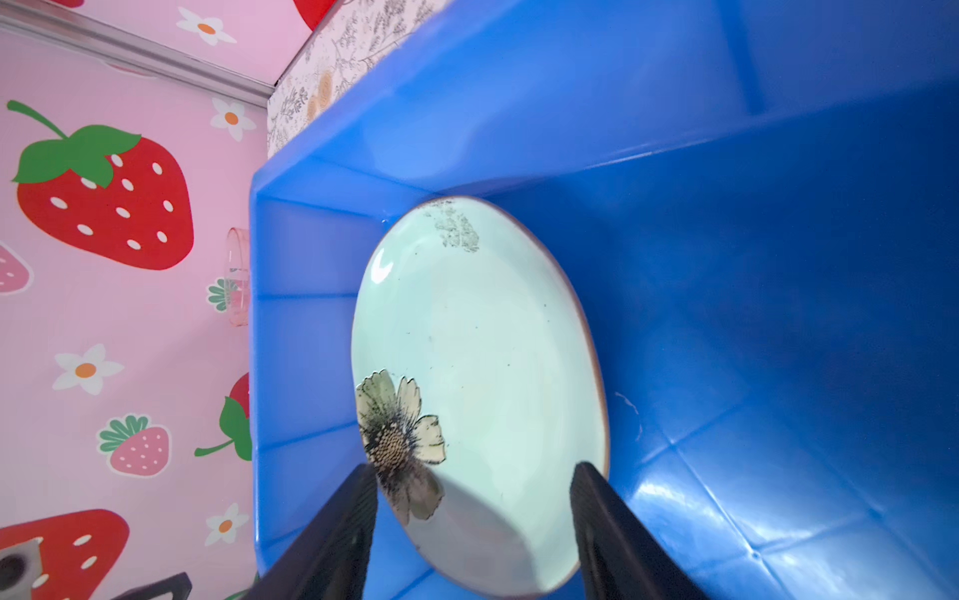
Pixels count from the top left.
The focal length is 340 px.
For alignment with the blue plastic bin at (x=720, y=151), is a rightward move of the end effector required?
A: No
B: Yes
B

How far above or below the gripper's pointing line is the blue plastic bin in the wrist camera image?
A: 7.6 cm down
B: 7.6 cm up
B

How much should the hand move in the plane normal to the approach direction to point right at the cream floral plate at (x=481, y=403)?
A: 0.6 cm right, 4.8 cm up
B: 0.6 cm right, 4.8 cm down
B

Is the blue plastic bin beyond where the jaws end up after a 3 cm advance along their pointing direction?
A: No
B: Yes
B

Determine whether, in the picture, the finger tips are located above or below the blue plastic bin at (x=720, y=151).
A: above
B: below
B

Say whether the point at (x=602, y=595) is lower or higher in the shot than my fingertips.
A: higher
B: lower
B

